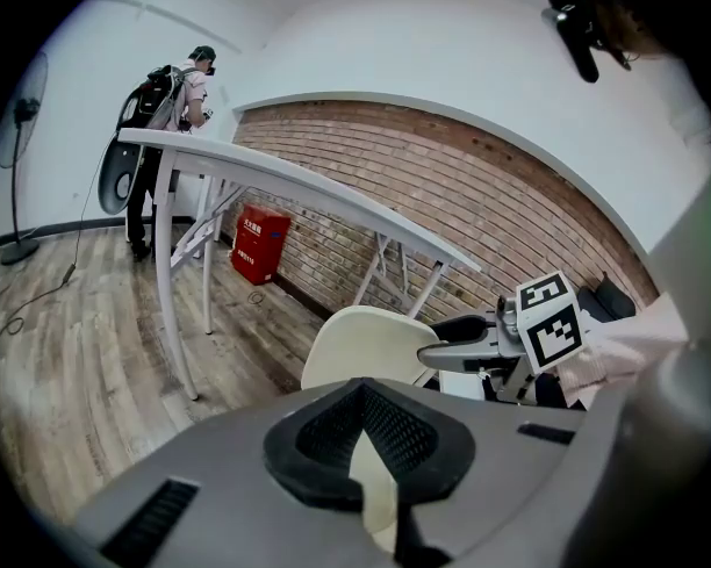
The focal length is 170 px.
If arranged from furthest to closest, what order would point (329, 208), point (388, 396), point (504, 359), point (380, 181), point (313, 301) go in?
point (313, 301) → point (380, 181) → point (329, 208) → point (504, 359) → point (388, 396)

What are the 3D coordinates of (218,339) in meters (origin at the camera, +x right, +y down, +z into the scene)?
(-0.654, 0.264, 0.692)

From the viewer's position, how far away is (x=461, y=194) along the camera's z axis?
742mm

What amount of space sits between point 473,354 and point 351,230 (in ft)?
3.15

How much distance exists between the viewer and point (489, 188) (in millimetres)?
678

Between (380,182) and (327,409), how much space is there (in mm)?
1053

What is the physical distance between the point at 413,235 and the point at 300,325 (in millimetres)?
909

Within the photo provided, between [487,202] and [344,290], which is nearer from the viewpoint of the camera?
[487,202]

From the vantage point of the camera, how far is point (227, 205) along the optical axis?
43.5cm

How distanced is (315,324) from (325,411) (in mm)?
1101

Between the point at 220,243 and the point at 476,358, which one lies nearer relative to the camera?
the point at 476,358

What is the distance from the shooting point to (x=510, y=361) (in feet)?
0.48

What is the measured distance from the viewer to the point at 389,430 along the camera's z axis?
7.2cm

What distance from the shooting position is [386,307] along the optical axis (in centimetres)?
101.2

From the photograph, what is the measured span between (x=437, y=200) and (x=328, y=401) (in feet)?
3.19

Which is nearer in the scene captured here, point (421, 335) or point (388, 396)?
point (388, 396)

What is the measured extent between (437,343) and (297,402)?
0.665 ft

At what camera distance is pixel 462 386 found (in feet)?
1.45

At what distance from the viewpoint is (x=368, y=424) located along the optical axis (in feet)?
0.30

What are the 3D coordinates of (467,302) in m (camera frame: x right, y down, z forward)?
(0.582, 0.095, 0.813)

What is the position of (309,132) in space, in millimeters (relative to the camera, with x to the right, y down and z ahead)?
(-335, -1104, 1028)

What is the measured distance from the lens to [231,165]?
0.22 meters

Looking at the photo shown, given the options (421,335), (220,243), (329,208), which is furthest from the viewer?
(220,243)
